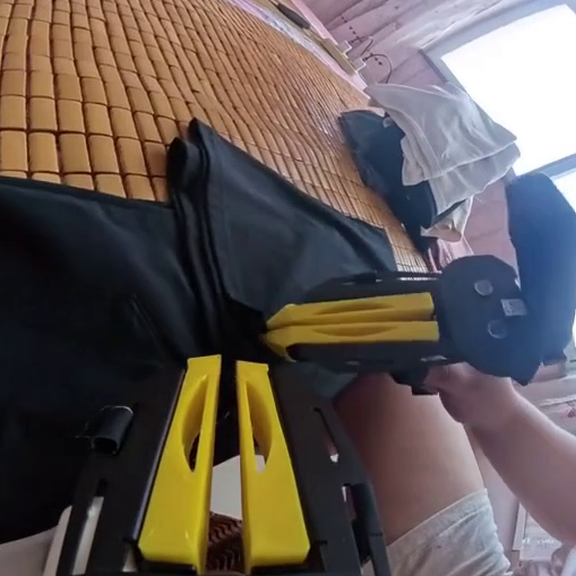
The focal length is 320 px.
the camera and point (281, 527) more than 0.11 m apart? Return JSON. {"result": false}
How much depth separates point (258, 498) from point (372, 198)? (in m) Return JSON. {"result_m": 0.620}
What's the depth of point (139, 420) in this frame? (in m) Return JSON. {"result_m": 0.077}
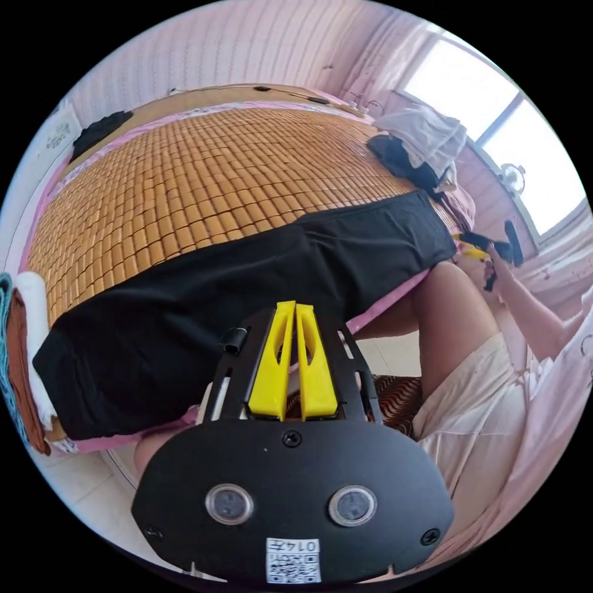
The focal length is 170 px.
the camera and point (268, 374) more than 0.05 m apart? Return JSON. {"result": true}
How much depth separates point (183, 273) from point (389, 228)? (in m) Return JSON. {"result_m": 0.142}
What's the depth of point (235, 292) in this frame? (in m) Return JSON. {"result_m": 0.212}
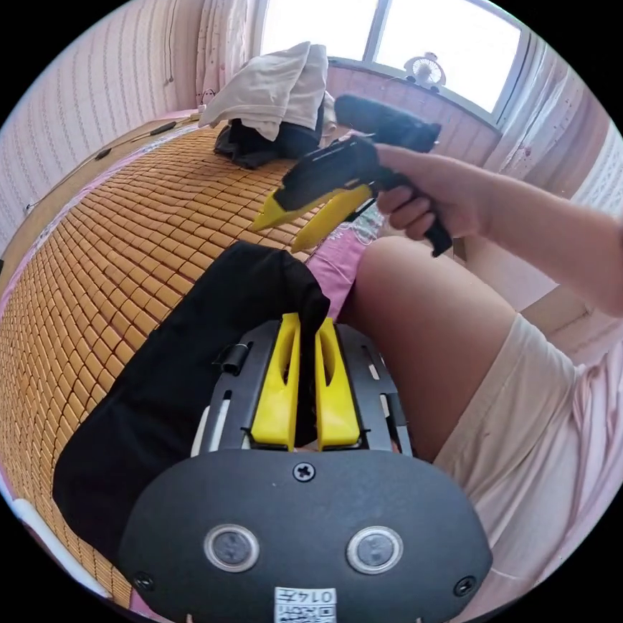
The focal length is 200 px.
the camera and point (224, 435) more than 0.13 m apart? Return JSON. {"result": false}
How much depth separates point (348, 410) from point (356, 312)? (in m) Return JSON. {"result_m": 0.193}
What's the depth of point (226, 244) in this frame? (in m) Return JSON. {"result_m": 0.310}
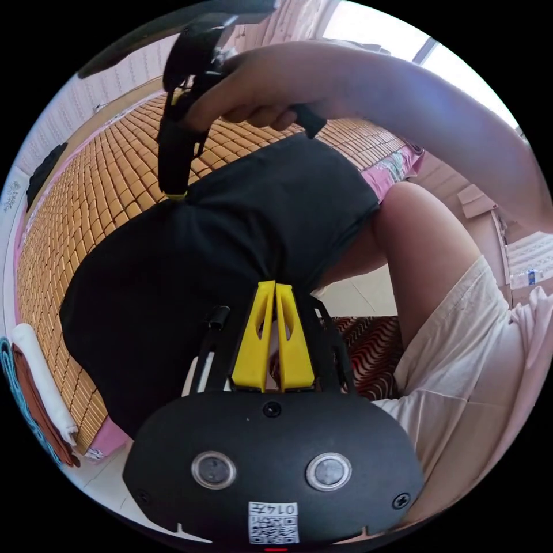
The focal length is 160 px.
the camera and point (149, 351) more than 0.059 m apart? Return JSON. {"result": true}
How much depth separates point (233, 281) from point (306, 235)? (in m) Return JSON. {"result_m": 0.028}
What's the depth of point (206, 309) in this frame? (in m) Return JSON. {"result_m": 0.169}
